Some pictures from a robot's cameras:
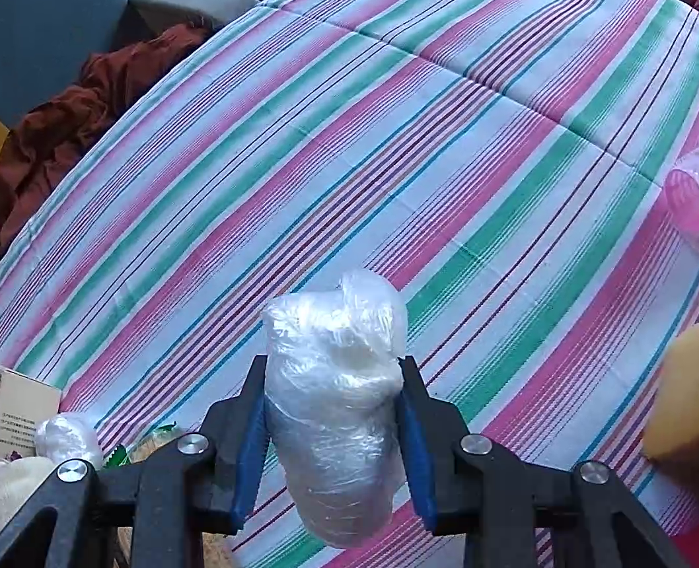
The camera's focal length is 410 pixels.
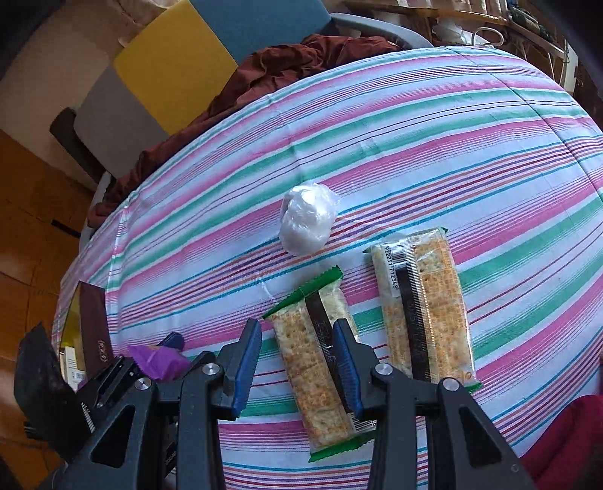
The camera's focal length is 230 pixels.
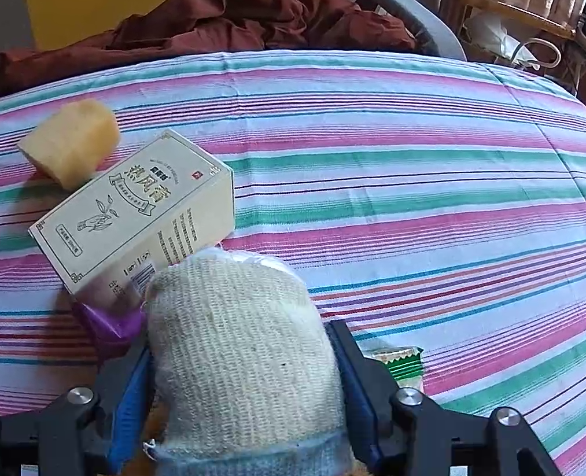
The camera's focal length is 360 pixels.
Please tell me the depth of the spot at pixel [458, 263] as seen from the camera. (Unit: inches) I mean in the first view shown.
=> 7.2 in
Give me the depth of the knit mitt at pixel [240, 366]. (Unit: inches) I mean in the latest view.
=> 3.1 in
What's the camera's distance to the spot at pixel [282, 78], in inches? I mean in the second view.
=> 14.5 in
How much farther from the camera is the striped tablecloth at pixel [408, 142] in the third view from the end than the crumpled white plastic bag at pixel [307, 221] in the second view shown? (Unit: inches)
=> 3.1 in
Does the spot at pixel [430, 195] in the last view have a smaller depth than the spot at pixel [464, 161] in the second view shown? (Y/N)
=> N
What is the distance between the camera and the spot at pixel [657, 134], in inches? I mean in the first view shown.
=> 6.8 in
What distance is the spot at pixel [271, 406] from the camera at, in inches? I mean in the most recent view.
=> 3.0 in
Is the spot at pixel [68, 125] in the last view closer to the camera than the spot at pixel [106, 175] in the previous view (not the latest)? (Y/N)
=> Y
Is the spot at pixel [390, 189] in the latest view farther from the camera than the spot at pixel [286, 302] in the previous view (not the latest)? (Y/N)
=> Y
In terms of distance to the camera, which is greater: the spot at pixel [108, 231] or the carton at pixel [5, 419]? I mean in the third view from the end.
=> the spot at pixel [108, 231]
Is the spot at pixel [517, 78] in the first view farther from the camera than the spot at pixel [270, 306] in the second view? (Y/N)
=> Y
